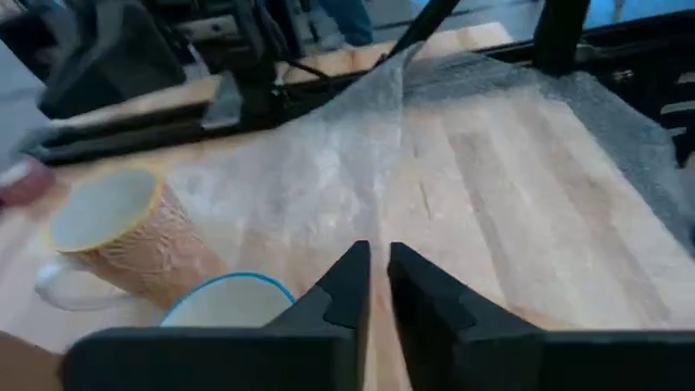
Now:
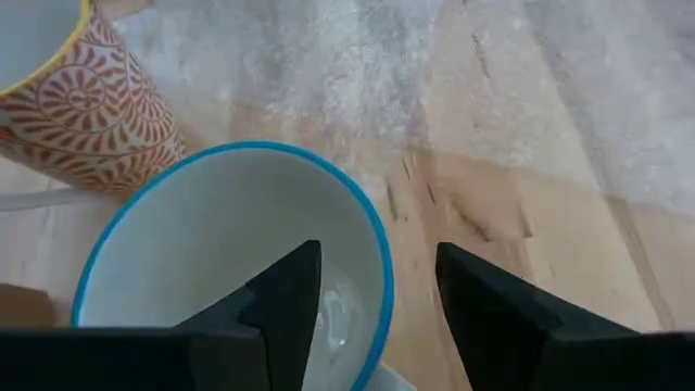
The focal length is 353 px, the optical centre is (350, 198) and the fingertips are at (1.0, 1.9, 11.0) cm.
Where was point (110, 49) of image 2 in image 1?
[170, 208]
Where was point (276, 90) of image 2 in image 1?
[276, 222]
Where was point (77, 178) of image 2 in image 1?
[134, 288]
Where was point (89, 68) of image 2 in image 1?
[156, 221]
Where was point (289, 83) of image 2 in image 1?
[286, 217]
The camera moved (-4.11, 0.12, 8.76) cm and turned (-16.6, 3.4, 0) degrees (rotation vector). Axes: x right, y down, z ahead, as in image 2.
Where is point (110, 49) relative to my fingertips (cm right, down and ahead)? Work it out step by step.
Same point in image 1: (170, 208)
Lens distortion: small
With the camera's turn undone = (170, 208) rotated by (16.6, -3.4, 0) degrees = (136, 102)
Disparity in y = 102 - 49 = 53 px
Pixels from centre = 102 - 198 = -96 px
Depth = (focal length * move down - pixels from centre * move ahead) / disparity = (353 * 0.12 - (-96) * 8.76) / 53 = (42.36 - (-840.96)) / 53 = 883.32 / 53 = 16.7 cm
Right of the camera ~ -11.5 cm
Down from the camera ~ -7.2 cm
Offset = (right, down, depth) - fingertips = (-11.5, -7.2, 16.7) - (1.0, 1.9, 11.0) = (-12.5, -9.1, 5.7) cm
Would the fingertips close on that exact spot? no
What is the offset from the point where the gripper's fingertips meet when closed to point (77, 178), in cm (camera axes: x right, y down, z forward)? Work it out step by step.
Same point in image 1: (134, 288)
Lens distortion: small
With the camera's turn undone = (134, 288) rotated by (16.6, -3.4, 0) degrees = (111, 185)
Disparity in x = 111 - 77 = 34 px
Pixels from centre = 111 - 350 = -239 px
Depth = (focal length * move right - pixels from centre * move ahead) / disparity = (353 * (-4.11) - (-239) * 8.76) / 34 = (-1450.83 - (-2093.64)) / 34 = 642.81 / 34 = 18.9 cm
Right of the camera ~ -14.9 cm
Down from the camera ~ -1.1 cm
Offset = (right, down, depth) - fingertips = (-14.9, -1.1, 18.9) - (1.0, 1.9, 11.0) = (-15.9, -3.0, 7.9) cm
Would the fingertips close on that exact spot? no
